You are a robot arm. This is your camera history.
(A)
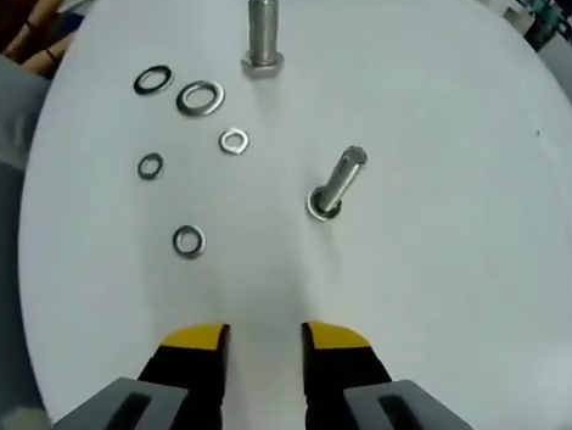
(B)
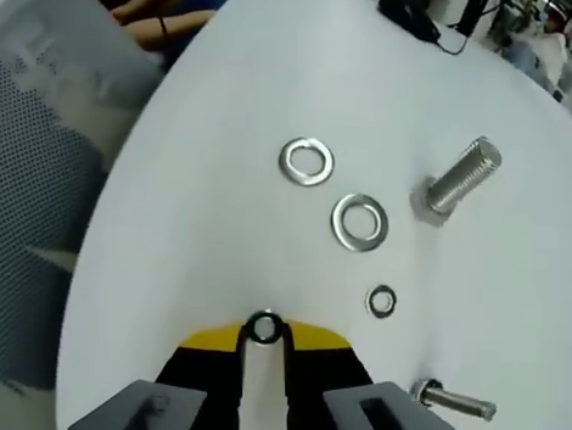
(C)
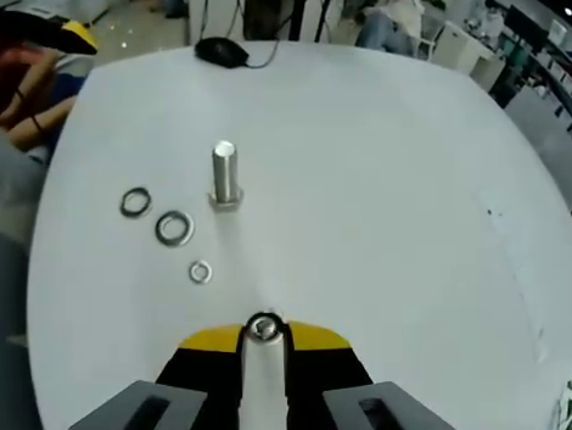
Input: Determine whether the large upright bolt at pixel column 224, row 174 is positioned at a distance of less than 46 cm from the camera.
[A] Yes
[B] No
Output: A
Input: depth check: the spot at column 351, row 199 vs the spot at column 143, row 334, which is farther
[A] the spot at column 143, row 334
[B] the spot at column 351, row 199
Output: B
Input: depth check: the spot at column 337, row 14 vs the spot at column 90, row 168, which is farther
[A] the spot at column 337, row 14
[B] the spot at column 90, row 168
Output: A
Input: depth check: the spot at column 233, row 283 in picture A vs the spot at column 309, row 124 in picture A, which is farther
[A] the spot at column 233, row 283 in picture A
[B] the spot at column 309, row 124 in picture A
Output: B
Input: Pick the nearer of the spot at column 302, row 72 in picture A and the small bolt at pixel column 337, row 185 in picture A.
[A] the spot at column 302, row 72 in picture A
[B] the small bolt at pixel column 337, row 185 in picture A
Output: B
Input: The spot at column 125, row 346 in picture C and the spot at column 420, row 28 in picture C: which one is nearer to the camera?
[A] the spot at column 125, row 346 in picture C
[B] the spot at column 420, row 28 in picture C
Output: A
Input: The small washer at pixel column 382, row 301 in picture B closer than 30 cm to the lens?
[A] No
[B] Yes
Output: B
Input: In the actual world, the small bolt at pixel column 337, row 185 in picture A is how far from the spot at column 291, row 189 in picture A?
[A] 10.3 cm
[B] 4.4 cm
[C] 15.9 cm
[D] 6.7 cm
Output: B
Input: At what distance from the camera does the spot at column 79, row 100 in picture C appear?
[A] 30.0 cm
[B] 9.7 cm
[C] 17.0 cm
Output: A
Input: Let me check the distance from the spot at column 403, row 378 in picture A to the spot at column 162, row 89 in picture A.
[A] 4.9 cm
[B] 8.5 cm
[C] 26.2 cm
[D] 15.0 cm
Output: C
